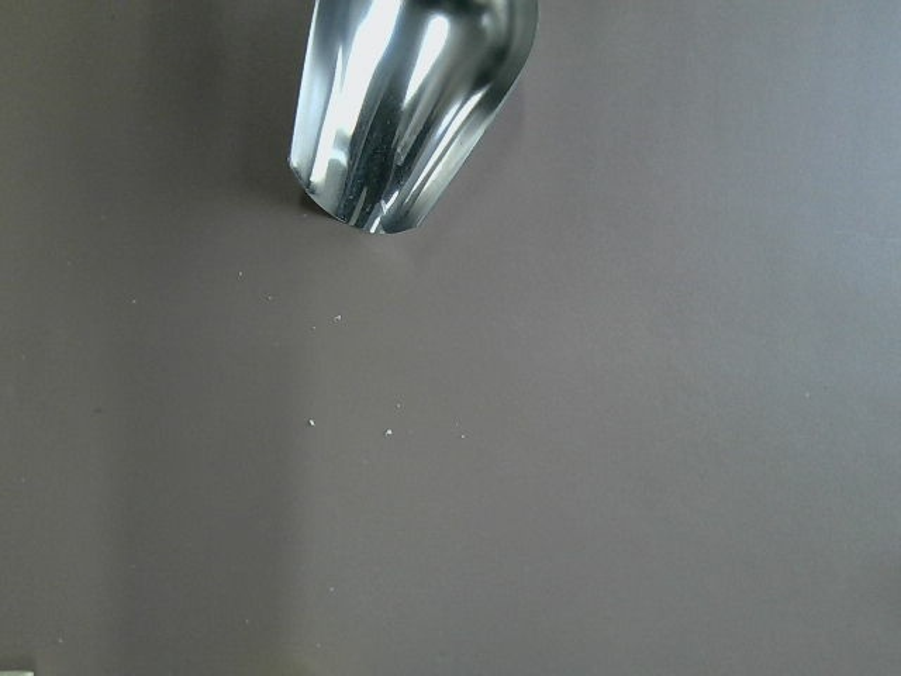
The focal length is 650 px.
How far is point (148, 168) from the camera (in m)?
0.322
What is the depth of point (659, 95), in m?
0.334
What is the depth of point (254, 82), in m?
0.323
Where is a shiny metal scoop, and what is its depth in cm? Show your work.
Location: (427, 102)
Endpoints: (299, 93), (490, 122)
Span in the image = sqrt((490 - 299)^2 + (122 - 93)^2) = 193 px
Real span ≈ 9.2 cm
Depth = focal length * real span / span in the image = 650 * 9.2 / 193 = 31.0 cm
